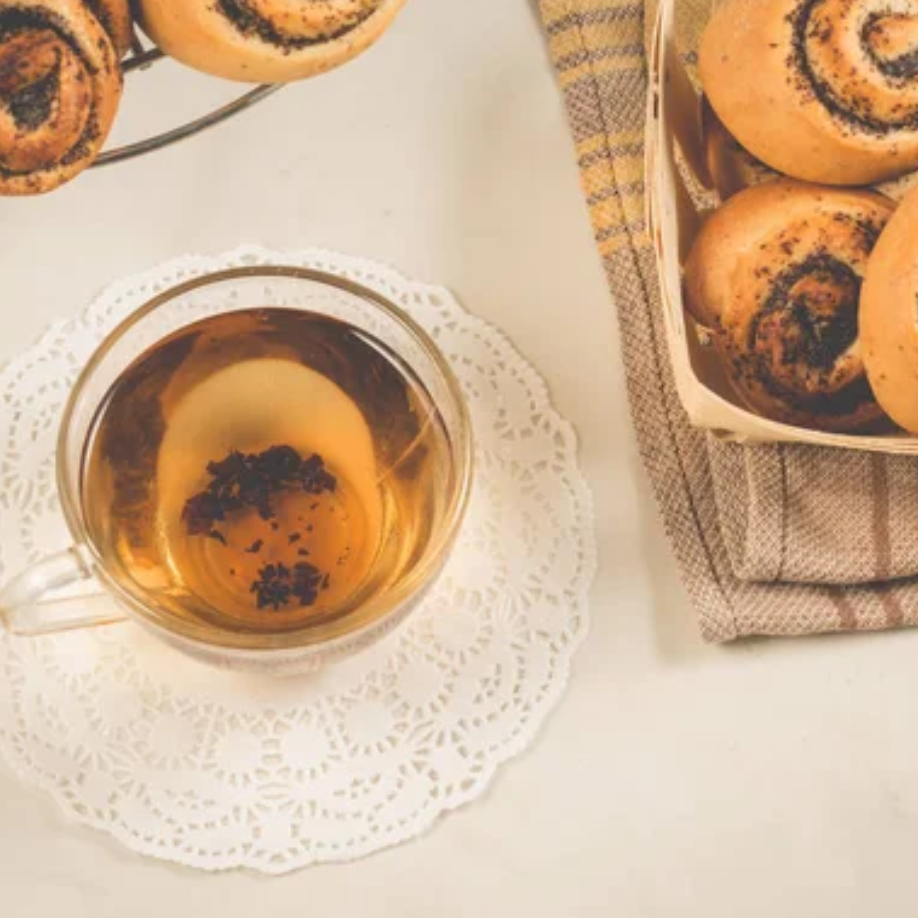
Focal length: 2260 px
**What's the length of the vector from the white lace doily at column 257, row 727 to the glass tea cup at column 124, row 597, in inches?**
2.5 in

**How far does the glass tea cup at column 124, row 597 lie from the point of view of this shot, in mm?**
518 mm

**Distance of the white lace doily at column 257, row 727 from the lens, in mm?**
564 mm

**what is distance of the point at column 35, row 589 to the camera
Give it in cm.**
53.3 cm

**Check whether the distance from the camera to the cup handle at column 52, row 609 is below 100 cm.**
yes

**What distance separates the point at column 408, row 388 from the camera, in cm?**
56.7 cm

